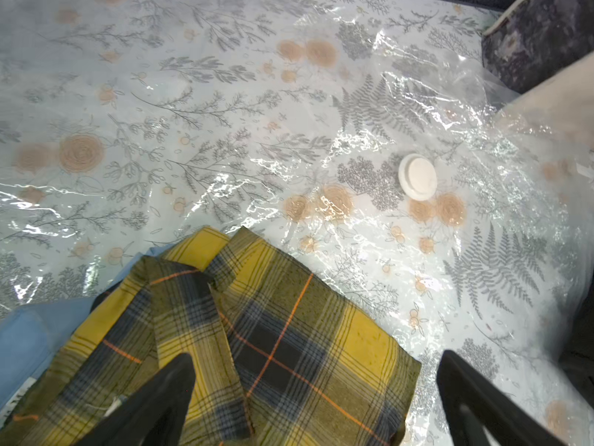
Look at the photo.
Input: distance between pixel (221, 68) and pixel (478, 187) in centimetres? Use a full sentence.
Output: The segment joining pixel (221, 68) and pixel (478, 187) has a length of 35.1 cm.
Input: What is the depth value of pixel (319, 414) in centimetres? Use a full sentence.
Output: From the lens, pixel (319, 414) is about 18.9 cm away.
Input: From the camera, how far is pixel (232, 351) in centimetres? Use a full sentence.
Output: The depth at pixel (232, 351) is 19.3 cm.
Input: Camera distance of pixel (221, 68) in centimetres? Use a full sentence.
Output: The distance between the lens and pixel (221, 68) is 30.6 cm.
Input: How far are pixel (376, 187) and pixel (391, 203) from each other in centimetres? Use a full sentence.
Output: Pixel (391, 203) lies at a distance from pixel (376, 187) of about 2.4 cm.
Input: How far from pixel (319, 414) is pixel (232, 351) in centimetres? Use a full sentence.
Output: The 3D distance between pixel (232, 351) and pixel (319, 414) comes to 7.9 cm.
Input: I'd like the distance from the camera to pixel (478, 187). Use centimetres. Use a full sentence.
Output: The distance between the lens and pixel (478, 187) is 31.0 cm.
Input: Find the distance between pixel (391, 203) and the camera. Use centimetres. Use a full sentence.
Output: The camera sees pixel (391, 203) at a depth of 29.0 cm.
